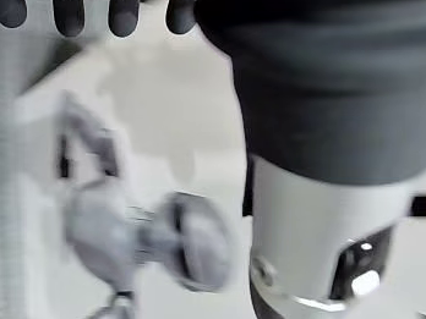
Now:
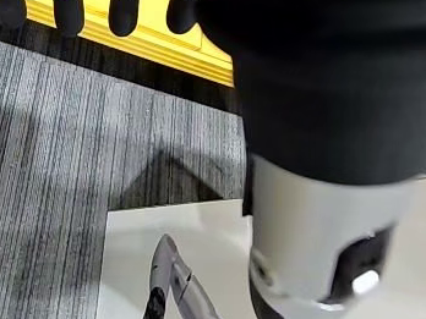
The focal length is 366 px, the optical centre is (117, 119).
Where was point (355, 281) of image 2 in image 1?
on the gripper
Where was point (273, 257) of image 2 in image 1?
on the gripper
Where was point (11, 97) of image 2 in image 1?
out of view
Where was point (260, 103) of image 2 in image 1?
on the gripper
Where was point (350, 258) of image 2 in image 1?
on the gripper
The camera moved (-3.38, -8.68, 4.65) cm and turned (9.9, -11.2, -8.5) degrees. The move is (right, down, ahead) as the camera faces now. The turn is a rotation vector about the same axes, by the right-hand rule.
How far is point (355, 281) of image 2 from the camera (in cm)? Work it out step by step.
In image 1: it moves with the camera, so can't triangulate
Depth by eye ≈ 7.6 cm
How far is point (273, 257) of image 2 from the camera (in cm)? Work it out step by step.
In image 1: it moves with the camera, so can't triangulate
Depth by eye ≈ 8.2 cm
